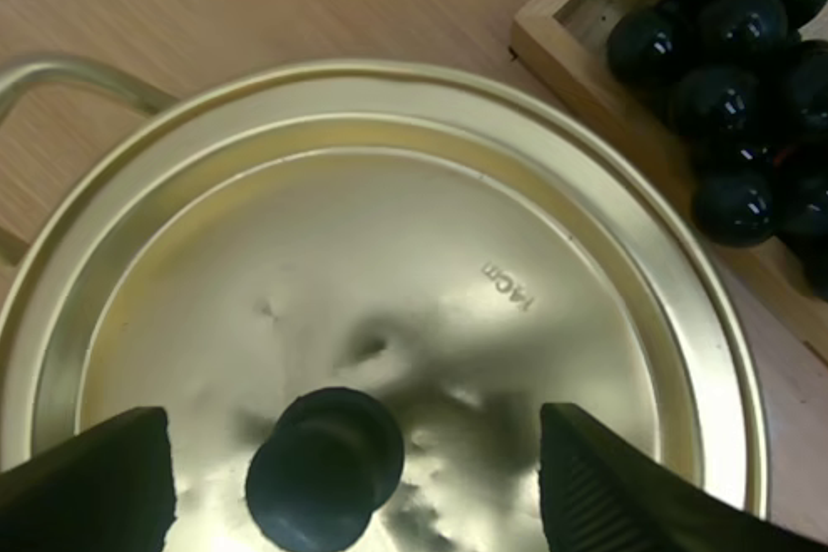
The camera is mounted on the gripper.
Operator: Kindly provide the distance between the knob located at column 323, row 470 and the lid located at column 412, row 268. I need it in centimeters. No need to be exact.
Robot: 5 cm
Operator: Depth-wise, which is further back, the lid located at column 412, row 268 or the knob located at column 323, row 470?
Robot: the lid
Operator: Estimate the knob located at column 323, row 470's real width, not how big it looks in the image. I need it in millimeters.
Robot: 24 mm
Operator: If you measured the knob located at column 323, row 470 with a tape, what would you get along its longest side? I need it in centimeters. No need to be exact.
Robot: 3 cm
